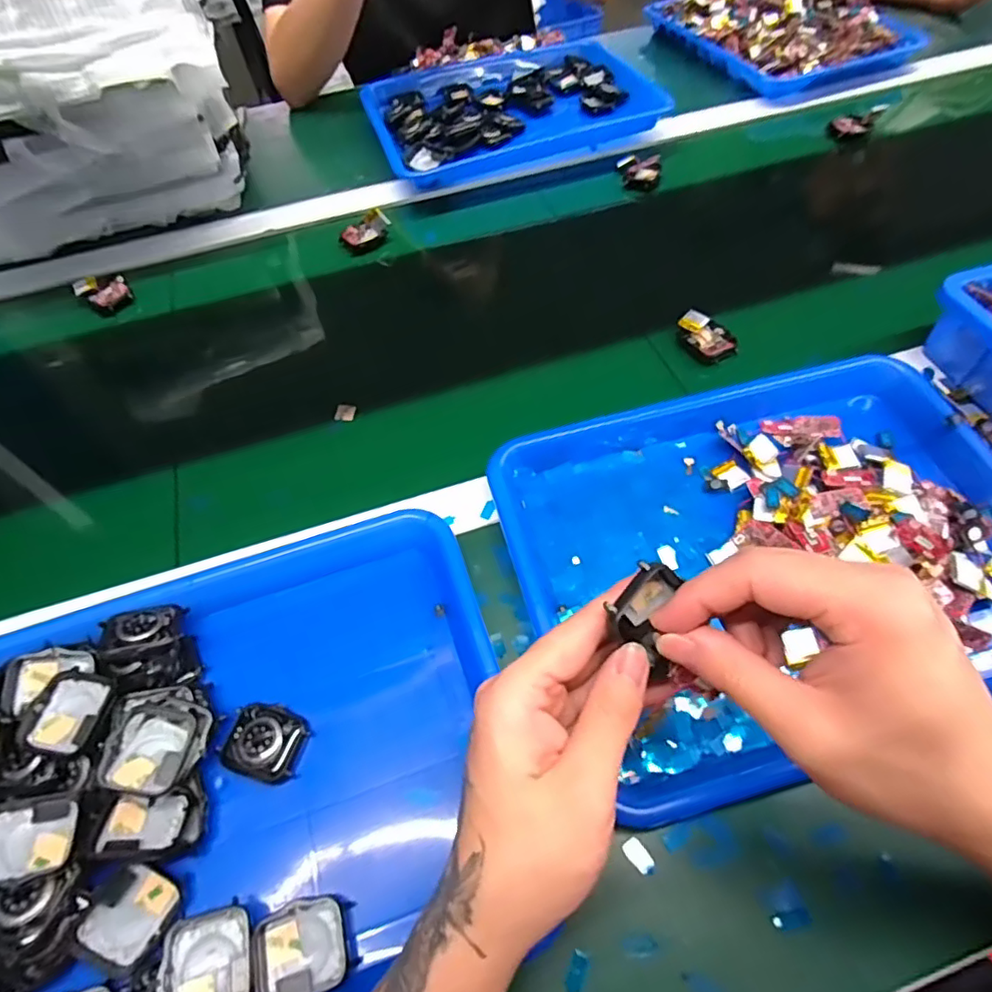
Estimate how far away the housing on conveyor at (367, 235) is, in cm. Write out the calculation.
Edge pixels: (344, 249), (389, 219)
Actual size ≈ 5.6 cm
Size in the image = √((389 − 344)² + (249 − 219)²) = 54 px
Focal length ≈ 580 px
Depth = focal length × actual size / size in the image = 580 × 5.6 / 54 = 60.1 cm
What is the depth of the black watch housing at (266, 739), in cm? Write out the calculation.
Edge pixels: (285, 707), (249, 778)
Actual size ≈ 4.6 cm
Size in the image = √((285 − 249)² + (778 − 707)²) = 80 px
Depth = focal length × actual size / size in the image = 580 × 4.6 / 80 = 33.4 cm
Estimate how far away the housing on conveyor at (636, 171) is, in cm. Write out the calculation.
Edge pixels: (615, 169), (661, 169)
Actual size ≈ 5.2 cm
Size in the image = 661 − 615 = 46 px
Depth = focal length × actual size / size in the image = 580 × 5.2 / 46 = 65.6 cm
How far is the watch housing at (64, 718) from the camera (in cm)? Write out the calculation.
Edge pixels: (90, 673), (41, 753)
Actual size ≈ 5.2 cm
Size in the image = √((90 − 41)² + (753 − 673)²) = 94 px
Depth = focal length × actual size / size in the image = 580 × 5.2 / 94 = 32.1 cm
